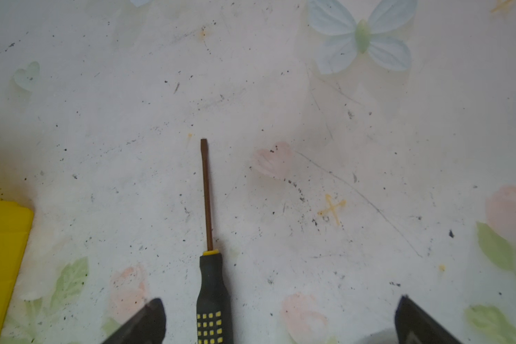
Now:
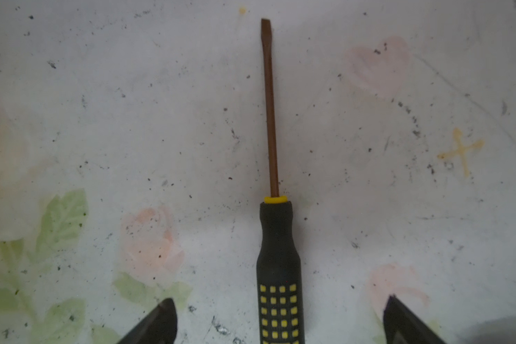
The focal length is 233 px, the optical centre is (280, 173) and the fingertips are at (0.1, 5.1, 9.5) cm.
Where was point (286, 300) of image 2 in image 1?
[214, 323]
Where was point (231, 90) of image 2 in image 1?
[184, 182]
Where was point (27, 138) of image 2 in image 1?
[54, 225]
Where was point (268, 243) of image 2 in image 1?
[203, 283]
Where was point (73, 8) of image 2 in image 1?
[90, 142]
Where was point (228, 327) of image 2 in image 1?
out of view
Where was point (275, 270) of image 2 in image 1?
[206, 302]
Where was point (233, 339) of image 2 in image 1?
out of view
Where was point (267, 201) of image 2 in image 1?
[205, 254]
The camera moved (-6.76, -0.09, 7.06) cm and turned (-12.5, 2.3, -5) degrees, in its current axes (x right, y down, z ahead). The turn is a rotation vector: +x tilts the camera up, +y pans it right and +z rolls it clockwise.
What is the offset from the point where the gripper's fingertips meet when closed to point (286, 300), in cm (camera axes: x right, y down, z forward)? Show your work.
Match in image 1: (214, 323)
Lens distortion: small
With the camera's turn undone = (214, 323) rotated by (12.5, -2.3, 5) degrees = (201, 255)
Parallax in x = 201 - 286 = -85 px
Pixels from centre = 201 - 280 = -79 px
Depth = (focal length × move right - pixels from centre × move ahead) / parallax = (233 × (-6.76) - (-79) × 7.06) / (-85) = (-1575.08 - (-557.74)) / (-85) = -1017.34 / (-85) = 12.0 cm
Right of the camera ≈ 0.3 cm
Down from the camera ≈ 6.1 cm
Offset = (right, down, depth) - fingertips = (0.3, 6.1, 12.0) - (0.1, 5.1, 9.5) = (0.2, 1.0, 2.5) cm
Between the fingers? no
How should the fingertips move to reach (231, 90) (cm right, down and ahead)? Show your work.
Match in image 1: (184, 182)
Lens distortion: small
With the camera's turn undone = (184, 182) rotated by (12.5, -2.3, 5) degrees = (173, 121)
Parallax in x = 173 - 231 = -58 px
Pixels from centre = 173 - 280 = -107 px
Depth = (focal length × move right - pixels from centre × move ahead) / parallax = (233 × (-6.76) - (-107) × 7.06) / (-58) = (-1575.08 - (-755.42)) / (-58) = -819.66 / (-58) = 14.1 cm
Right of the camera ≈ -3.0 cm
Down from the camera ≈ -4.7 cm
Offset = (right, down, depth) - fingertips = (-3.0, -4.7, 14.1) - (0.1, 5.1, 9.5) = (-3.1, -9.8, 4.6) cm
Between the fingers? no
